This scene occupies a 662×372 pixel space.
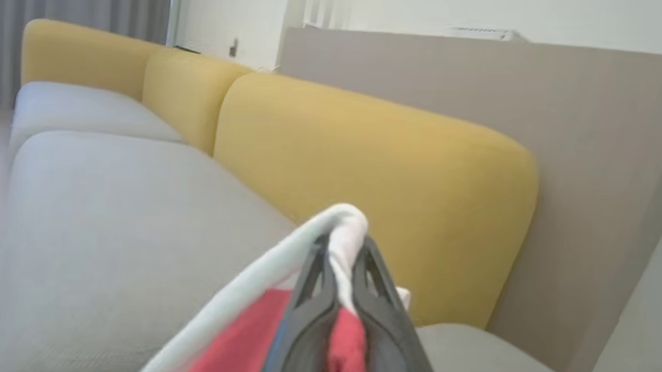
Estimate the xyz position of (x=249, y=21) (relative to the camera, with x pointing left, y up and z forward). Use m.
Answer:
(0.409, 0.829, 2.043)

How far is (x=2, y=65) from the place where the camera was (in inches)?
105.96

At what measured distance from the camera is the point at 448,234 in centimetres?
70.0

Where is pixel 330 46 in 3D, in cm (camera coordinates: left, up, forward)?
(0.1, 52.5, 152.3)

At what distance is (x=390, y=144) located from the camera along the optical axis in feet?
2.67

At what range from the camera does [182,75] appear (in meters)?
1.85

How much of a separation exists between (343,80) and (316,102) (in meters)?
0.40

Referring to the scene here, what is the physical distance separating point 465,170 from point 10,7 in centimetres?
325.6

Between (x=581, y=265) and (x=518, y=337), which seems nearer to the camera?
(x=581, y=265)

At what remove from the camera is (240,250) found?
2.319ft

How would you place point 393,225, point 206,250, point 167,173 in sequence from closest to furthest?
point 206,250 → point 393,225 → point 167,173

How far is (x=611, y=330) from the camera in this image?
86.5 centimetres

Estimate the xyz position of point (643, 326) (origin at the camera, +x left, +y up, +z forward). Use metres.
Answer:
(-0.717, -0.322, 0.838)

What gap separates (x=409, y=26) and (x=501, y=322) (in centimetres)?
114.1

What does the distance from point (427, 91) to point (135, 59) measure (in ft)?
6.36

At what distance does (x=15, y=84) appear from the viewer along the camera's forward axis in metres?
2.76

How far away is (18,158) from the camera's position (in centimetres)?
109.1

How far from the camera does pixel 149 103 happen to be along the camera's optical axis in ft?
7.40

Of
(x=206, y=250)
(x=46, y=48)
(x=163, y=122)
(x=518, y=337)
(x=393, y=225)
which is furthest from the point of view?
(x=46, y=48)

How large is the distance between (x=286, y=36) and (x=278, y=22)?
0.08 meters

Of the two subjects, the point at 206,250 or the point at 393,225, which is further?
the point at 393,225

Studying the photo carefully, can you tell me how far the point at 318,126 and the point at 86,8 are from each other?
275.6cm

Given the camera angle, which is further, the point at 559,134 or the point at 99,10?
the point at 99,10
